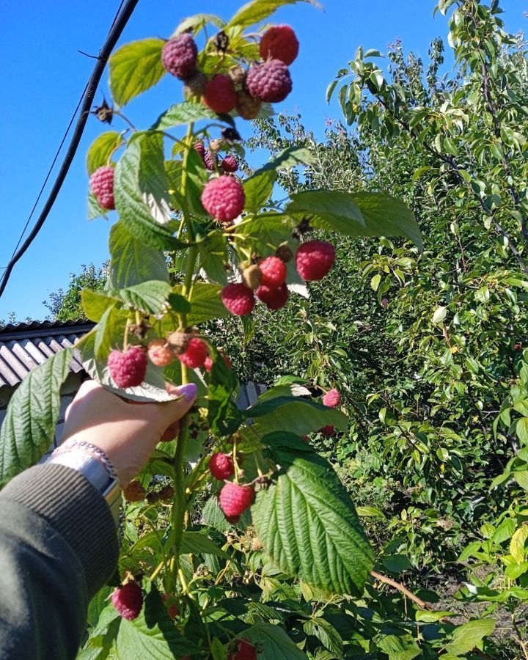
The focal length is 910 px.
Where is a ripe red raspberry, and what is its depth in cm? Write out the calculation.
Location: (224, 198)
Endpoints: (217, 178), (231, 220)
Span in the image = sqrt((231 - 217)^2 + (220 - 178)^2) = 44 px
True span ≈ 2.2 cm
Distance = focal length * true span / span in the image = 910 * 2.2 / 44 = 45.5 cm
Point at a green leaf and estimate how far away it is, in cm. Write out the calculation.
Location: (310, 521)
Endpoints: (270, 435), (345, 593)
Span in the image = sqrt((345 - 270)^2 + (593 - 435)^2) = 175 px
True span ≈ 9.2 cm
Distance = focal length * true span / span in the image = 910 * 9.2 / 175 = 47.8 cm
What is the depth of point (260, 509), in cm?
49.4
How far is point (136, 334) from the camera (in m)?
0.481
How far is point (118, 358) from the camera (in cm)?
47.1
